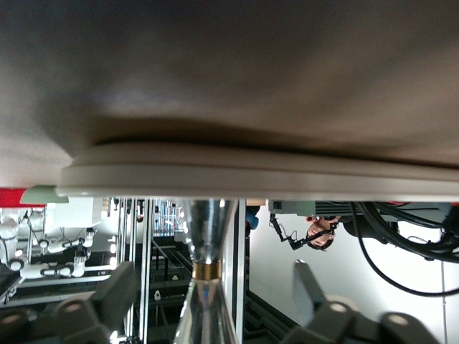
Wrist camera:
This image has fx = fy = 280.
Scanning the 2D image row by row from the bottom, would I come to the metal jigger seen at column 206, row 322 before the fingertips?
Yes
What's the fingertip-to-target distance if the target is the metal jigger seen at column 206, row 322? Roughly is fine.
Approximately 3 centimeters
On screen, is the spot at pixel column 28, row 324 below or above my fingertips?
Below
